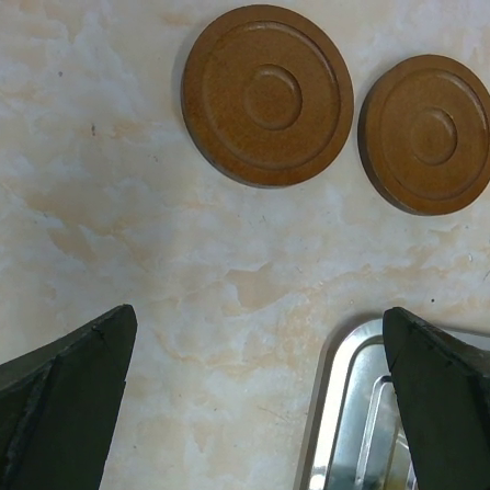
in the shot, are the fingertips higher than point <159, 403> yes
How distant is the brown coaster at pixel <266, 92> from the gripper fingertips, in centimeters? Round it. 17
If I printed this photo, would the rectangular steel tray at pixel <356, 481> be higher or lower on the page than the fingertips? lower
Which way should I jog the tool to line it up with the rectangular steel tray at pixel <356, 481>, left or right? right
